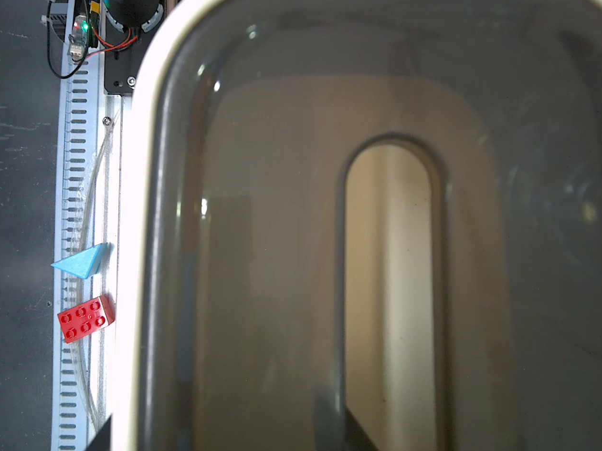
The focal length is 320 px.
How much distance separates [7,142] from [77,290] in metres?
0.18

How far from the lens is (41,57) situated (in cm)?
32.3

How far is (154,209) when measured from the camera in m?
0.06

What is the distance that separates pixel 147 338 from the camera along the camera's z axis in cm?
5.9

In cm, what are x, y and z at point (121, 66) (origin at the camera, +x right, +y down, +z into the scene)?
(-21.0, -17.4, 33.9)

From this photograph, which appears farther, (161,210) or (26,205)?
(26,205)

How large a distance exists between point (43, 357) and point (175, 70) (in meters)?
0.40

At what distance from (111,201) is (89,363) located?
0.17 meters

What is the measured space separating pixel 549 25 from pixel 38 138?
433mm

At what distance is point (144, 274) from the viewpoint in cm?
5.9

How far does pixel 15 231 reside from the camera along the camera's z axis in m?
0.31

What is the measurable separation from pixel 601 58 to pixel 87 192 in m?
0.40

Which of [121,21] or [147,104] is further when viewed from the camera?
[121,21]

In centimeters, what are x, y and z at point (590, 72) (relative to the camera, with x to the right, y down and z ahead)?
(5.5, -2.8, 7.7)

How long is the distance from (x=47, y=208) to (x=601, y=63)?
1.392ft

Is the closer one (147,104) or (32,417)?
(147,104)

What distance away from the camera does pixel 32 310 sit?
309 millimetres

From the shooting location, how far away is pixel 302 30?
70 millimetres

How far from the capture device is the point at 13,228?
30.8 centimetres

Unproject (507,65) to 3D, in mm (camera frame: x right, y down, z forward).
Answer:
(41, -31, 78)

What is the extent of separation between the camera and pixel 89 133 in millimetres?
333
